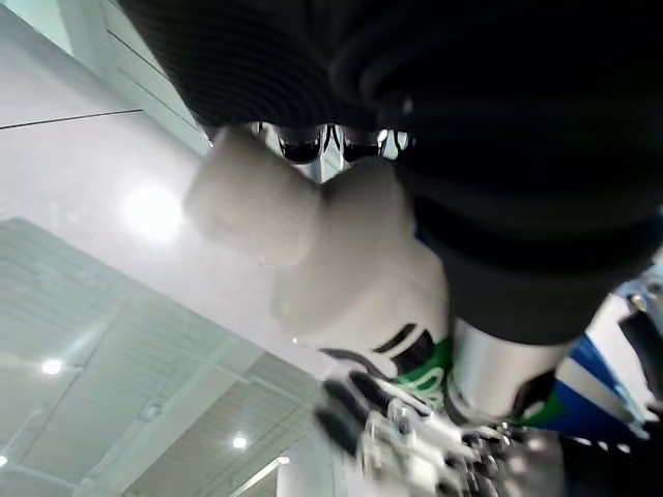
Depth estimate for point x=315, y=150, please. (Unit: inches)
5.1 inches

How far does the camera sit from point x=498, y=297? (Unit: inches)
3.1 inches

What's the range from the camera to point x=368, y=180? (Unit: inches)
3.4 inches

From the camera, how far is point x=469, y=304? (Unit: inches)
3.6 inches

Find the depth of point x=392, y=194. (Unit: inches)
3.4 inches

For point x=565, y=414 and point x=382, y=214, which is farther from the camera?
point x=565, y=414

